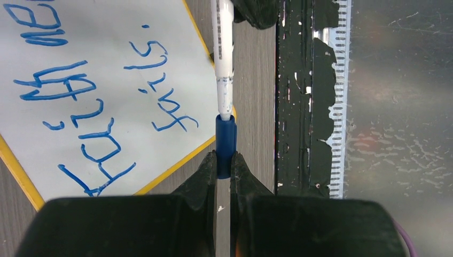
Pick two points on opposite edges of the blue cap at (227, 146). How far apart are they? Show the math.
Real size: about 1.2 cm
Endpoints: (216, 146), (236, 146)
Size in the image = 236 - 216 = 20 px
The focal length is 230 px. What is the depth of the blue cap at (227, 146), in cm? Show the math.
Depth = focal length * real size / size in the image = 230 * 1.2 / 20 = 13.8 cm
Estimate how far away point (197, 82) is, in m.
0.33
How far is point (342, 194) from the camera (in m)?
0.44
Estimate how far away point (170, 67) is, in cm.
29.6
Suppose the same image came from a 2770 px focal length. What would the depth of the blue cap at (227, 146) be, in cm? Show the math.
Depth = focal length * real size / size in the image = 2770 * 1.2 / 20 = 166.2 cm
